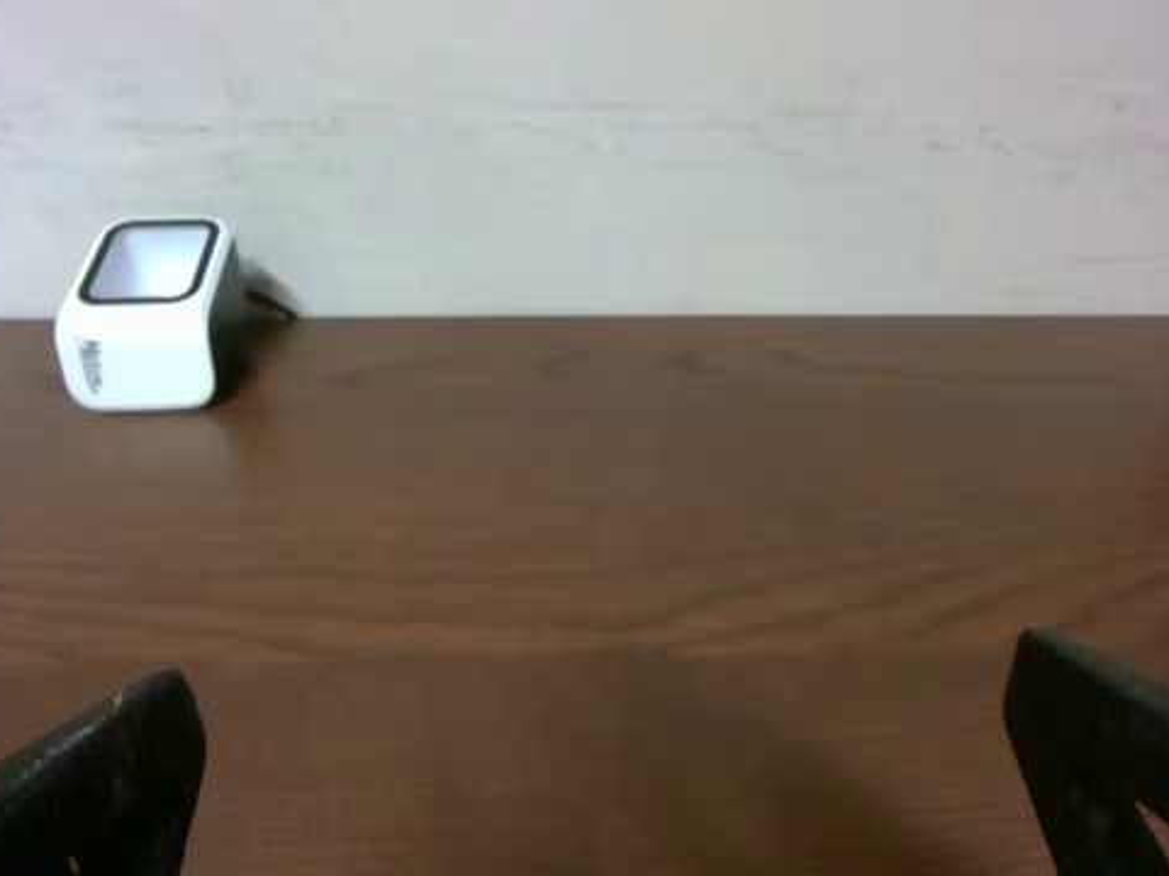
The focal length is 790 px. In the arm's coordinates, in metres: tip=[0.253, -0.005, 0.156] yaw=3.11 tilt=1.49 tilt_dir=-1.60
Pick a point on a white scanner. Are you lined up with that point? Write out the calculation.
White scanner: pixel (152, 310)
Spot straight below the gripper: below the picture
Offset right in the picture ~ -0.249 m
Offset up in the picture ~ 0.362 m
Picture right, in the arm's axes = (cos(yaw), sin(yaw)) = (cos(3.11), sin(3.11)) = (-1.000, 0.032)
Picture up, in the arm's axes = (-sin(yaw), cos(yaw)) = (-0.032, -1.000)
Move = offset right * picture right + offset up * picture up = -0.249 * (-1.000, 0.032) + 0.362 * (-0.032, -1.000) = (0.237, -0.370) m
Goal = tip + move = (0.253, -0.005) + (0.237, -0.370) = (0.490, -0.375) m
Length of the move = sqrt(0.237**2 + (-0.370)**2) = 0.439 m
Lined up (within 0.02 m)? 0.439 >= 0.02, so no
